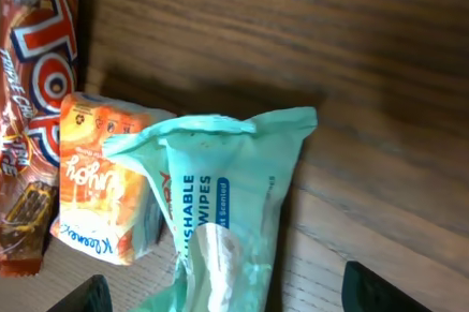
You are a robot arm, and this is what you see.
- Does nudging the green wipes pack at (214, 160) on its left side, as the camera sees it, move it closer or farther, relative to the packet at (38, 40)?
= farther
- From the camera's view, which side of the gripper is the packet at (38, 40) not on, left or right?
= right
